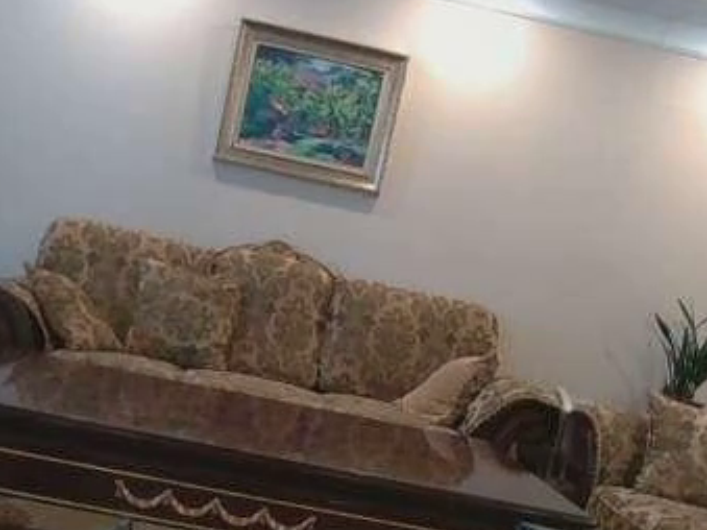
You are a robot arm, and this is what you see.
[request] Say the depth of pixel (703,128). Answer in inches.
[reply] 162.8 in
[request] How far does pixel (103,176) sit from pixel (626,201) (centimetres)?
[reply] 249.2 cm
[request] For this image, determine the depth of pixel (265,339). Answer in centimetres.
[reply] 354.7 cm
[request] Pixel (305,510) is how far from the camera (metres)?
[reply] 1.800 m
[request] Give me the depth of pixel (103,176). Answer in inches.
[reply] 149.6 in
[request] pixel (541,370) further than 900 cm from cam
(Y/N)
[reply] N
